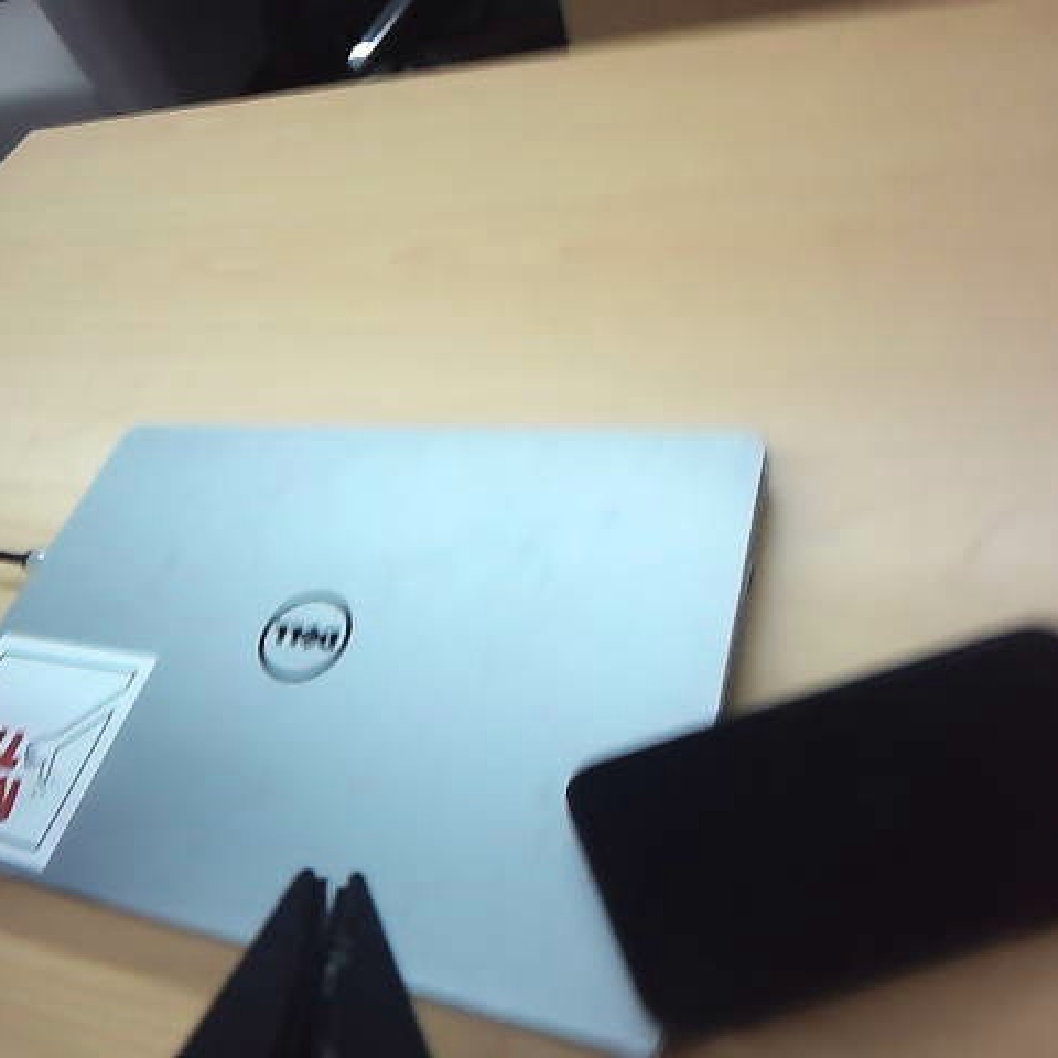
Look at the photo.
> In top-left-origin pixel coordinates, is the y of the phone minus the y of the round logo negative or positive?
positive
> If this photo were flipped top to bottom, would the round logo appear to the right or left of the phone?
left
> After a top-bottom mirror of this image, would the round logo sit in the right or left half?
left
> If the photo were flipped horizontally, which side would the phone be on, left or right?
left
> Suppose the image is rotated 180 degrees. Which of the round logo or the phone would end up nearer the top edge?
the phone
